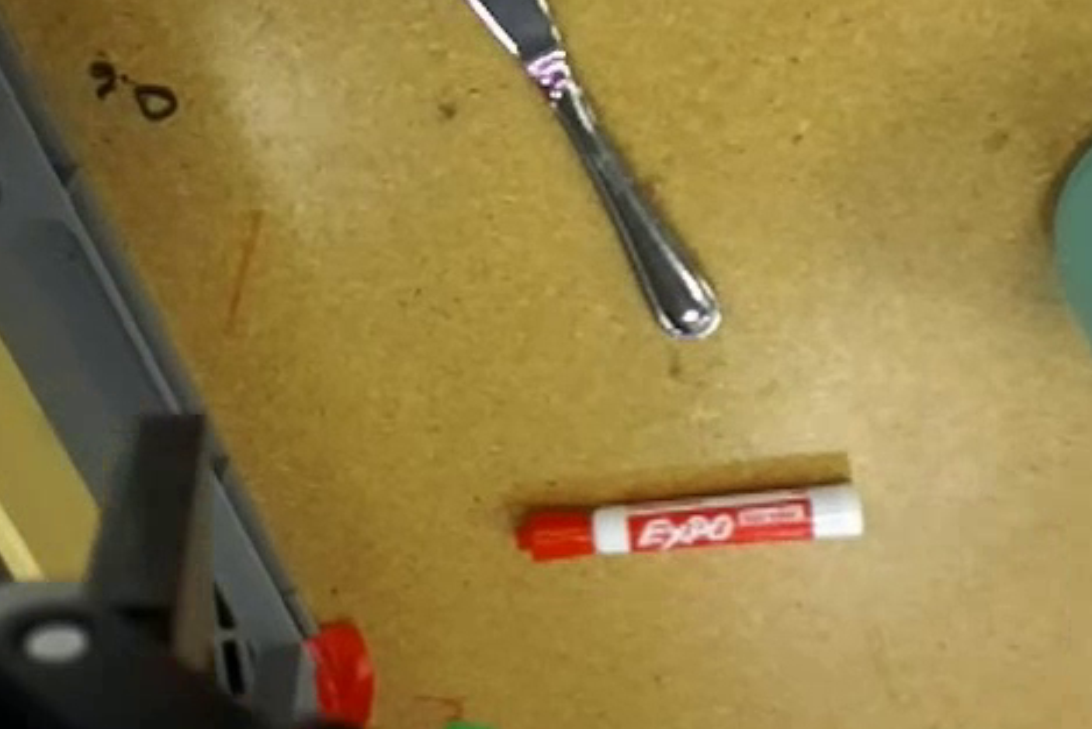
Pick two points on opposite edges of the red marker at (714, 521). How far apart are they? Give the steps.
True size ~ 12.7 cm
Opposite edges: (513, 537), (859, 510)
Size in pixels = sqrt((859 - 513)**2 + (537 - 510)**2) = 347 px
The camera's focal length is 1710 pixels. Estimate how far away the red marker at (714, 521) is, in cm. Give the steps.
Depth = focal length * true size / size in pixels = 1710 * 12.7 / 347 = 62.6 cm
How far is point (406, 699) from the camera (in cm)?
71.8
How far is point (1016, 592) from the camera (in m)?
0.657
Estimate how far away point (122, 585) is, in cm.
12.5
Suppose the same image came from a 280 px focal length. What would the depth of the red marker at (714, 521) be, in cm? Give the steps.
Depth = focal length * true size / size in pixels = 280 * 12.7 / 347 = 10.2 cm
